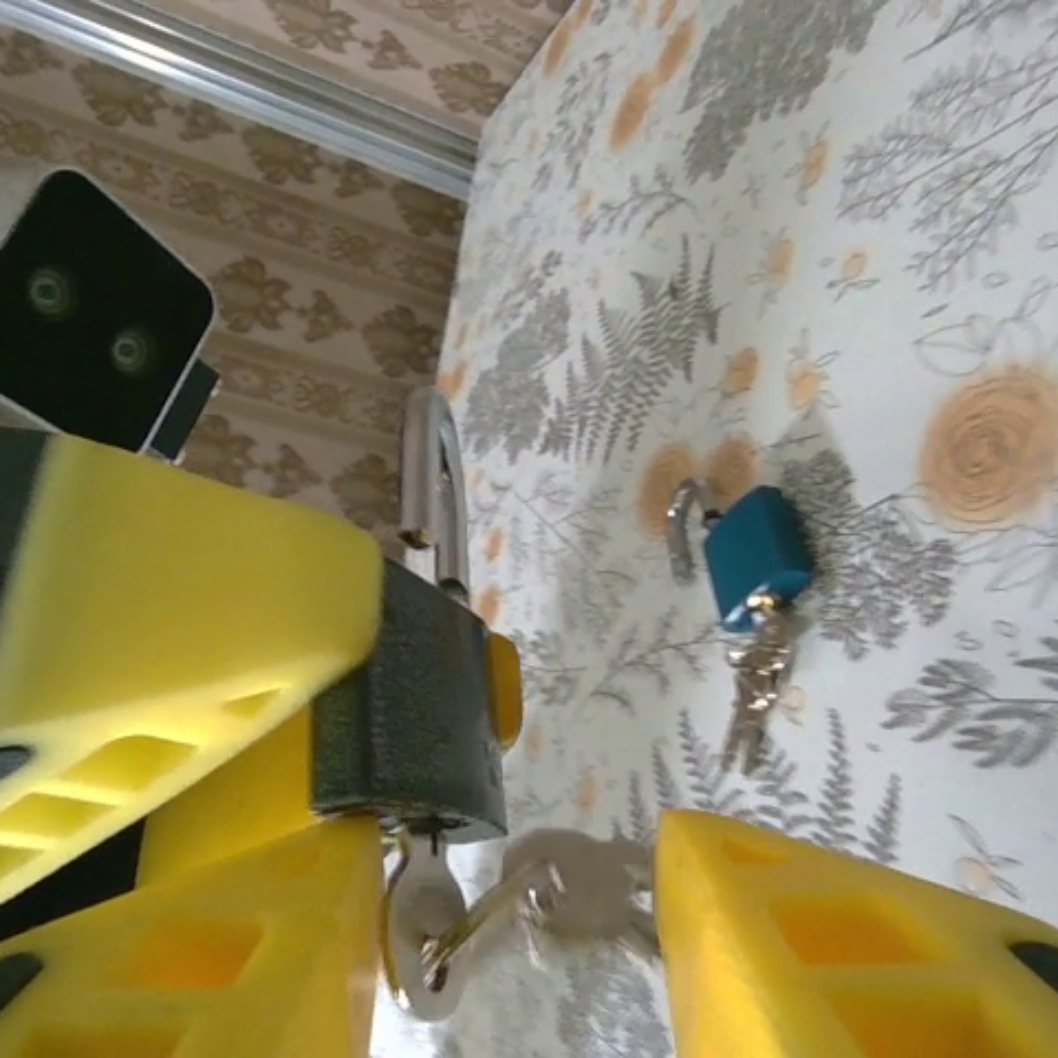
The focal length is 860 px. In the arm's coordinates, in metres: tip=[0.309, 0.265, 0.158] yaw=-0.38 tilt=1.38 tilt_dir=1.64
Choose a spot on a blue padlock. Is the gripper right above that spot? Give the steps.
Blue padlock: pixel (754, 545)
Spot straight below the gripper: (519, 856)
Error right in the picture ≈ -0.085 m, ignoring height (the point only appears right of the landing spot because of the viewpoint)
Error up in the picture ≈ 0.131 m
Picture right, in the arm's axes = (cos(yaw), sin(yaw)) = (cos(-0.38), sin(-0.38)) = (0.929, -0.371)
Picture up, in the arm's axes = (-sin(yaw), cos(yaw)) = (0.371, 0.929)
Move = error right × picture right + error up × picture up = -0.085 × (0.929, -0.371) + 0.131 × (0.371, 0.929) = (-0.030, 0.153) m
Goal = tip + move = (0.309, 0.265) + (-0.030, 0.153) = (0.279, 0.418) m
Length of the move = √((-0.030)² + 0.153²) = 0.156 m
Lined up (within 0.02 m)? 0.156 ≥ 0.02, so no
